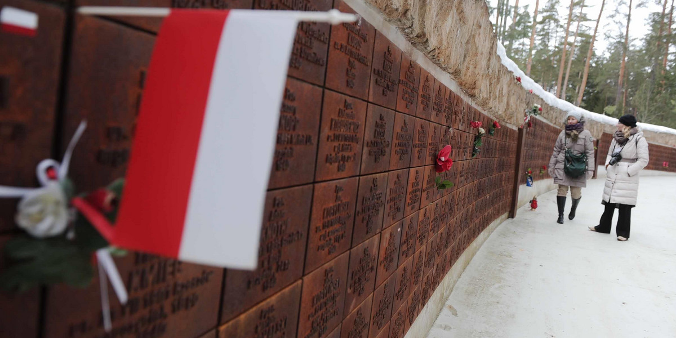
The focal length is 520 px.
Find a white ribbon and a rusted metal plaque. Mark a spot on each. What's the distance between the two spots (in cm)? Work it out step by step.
White ribbon: at (114, 281), depth ≈ 49.7 cm
Rusted metal plaque: at (103, 97), depth ≈ 53.1 cm
Offset in the image plane ≈ 18.4 cm
Depth offset = 53.1 − 49.7 = 3.4 cm
Total distance = √(offset in the image plane² + depth offset²) = √(18.4² + 3.4²) = 18.7 cm
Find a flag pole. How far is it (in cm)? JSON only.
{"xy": [164, 12], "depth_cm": 50.3}
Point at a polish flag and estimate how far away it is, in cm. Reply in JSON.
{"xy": [205, 137], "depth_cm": 49.4}
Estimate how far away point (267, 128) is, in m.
0.489
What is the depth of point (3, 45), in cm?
44.7
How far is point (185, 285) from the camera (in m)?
0.664
